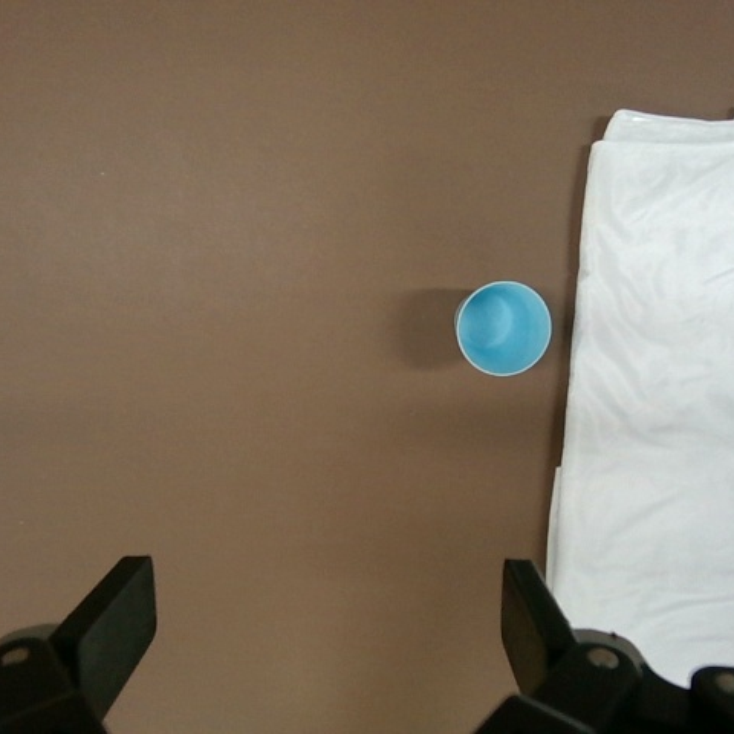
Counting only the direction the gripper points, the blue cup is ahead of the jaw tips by 38.9 cm.
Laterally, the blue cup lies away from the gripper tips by 13.8 cm to the right.
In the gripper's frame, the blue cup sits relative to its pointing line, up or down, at 7.7 cm up.
